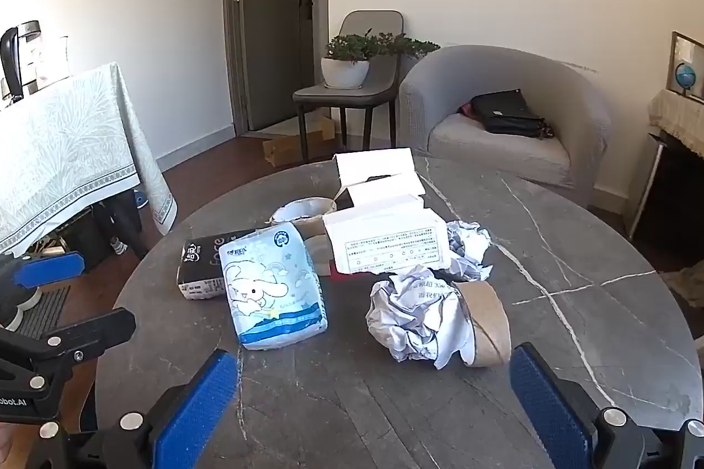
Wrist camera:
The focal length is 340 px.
the paper near (x=416, y=317) width (real): 2.1 inches
